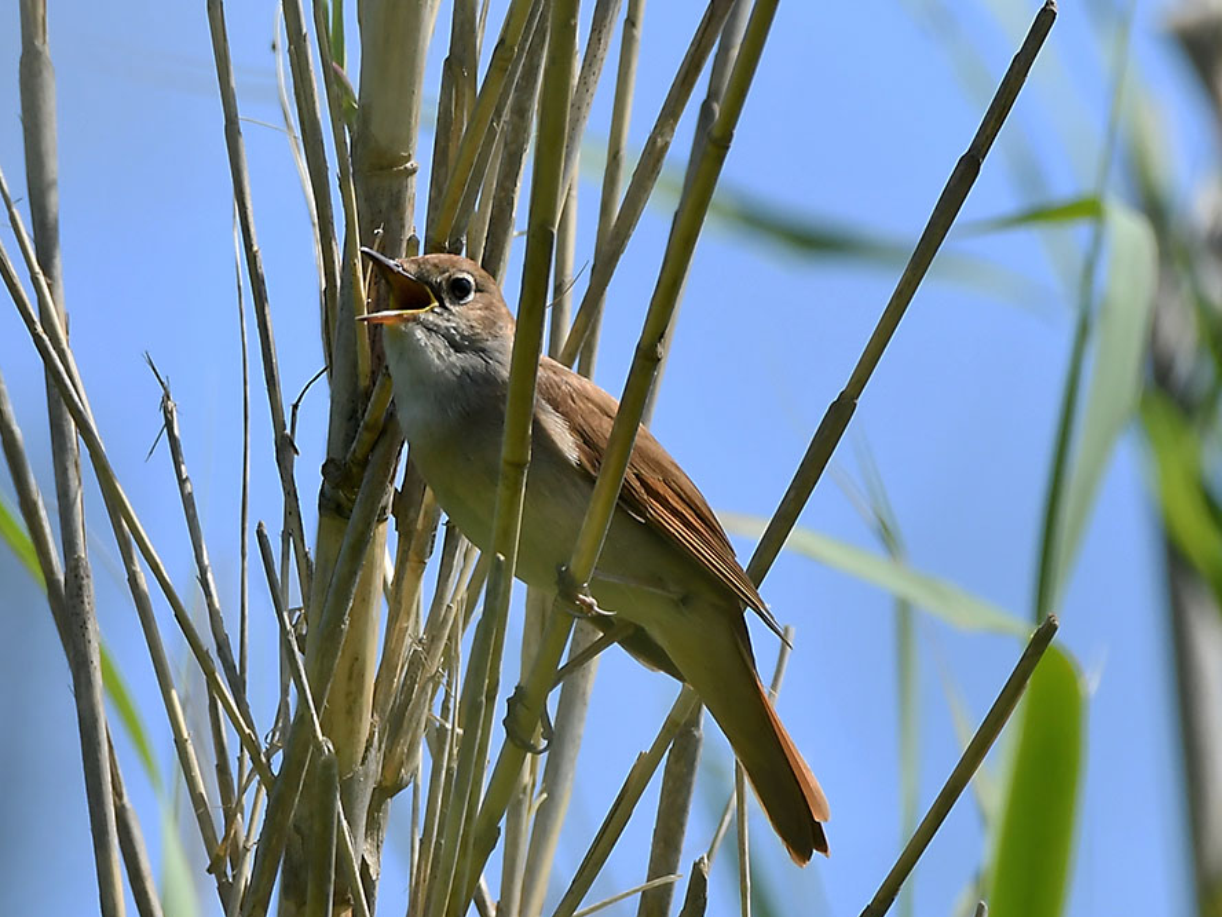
Along the viewing direction, how far away is the bird near <641, 536>?
A. 57.4 cm B. 40.8 cm C. 113.2 cm D. 80.6 cm
Answer: A. 57.4 cm
Estimate the distance between the camera and pixel <372, 397>.
A. 47.8 cm B. 281.5 cm C. 86.4 cm D. 155.9 cm
Answer: A. 47.8 cm
quick q: the green leaf near <1109, 368> under 82 cm from the cam?
A. No B. Yes
Answer: B. Yes
Depth estimate for the vertical dry stick near <70, 466>, please.
A. 45.7 cm B. 25.9 cm
Answer: A. 45.7 cm
How much distance separates the camera from the bamboo-like stalk near <102, 466>?
A. 193.7 cm B. 21.3 cm C. 44.5 cm D. 92.9 cm
Answer: C. 44.5 cm
need distance the bird near <641, 536> to the bamboo-like stalk near <102, 466>
A. 4.3 cm B. 17.1 cm C. 8.6 cm
Answer: B. 17.1 cm
Estimate the distance between the camera and pixel <1203, 543>.
A. 59.9 cm B. 239.8 cm C. 95.1 cm D. 151.0 cm
Answer: A. 59.9 cm
